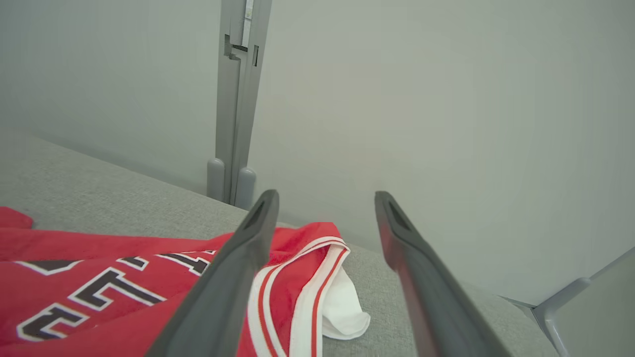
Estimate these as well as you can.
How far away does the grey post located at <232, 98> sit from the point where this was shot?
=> 49.5 cm
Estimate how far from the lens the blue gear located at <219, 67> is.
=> blue gear not visible
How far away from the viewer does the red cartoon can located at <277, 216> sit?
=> red cartoon can not found
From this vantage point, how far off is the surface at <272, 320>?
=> 17.1 cm
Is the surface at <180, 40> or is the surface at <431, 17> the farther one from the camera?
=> the surface at <180, 40>
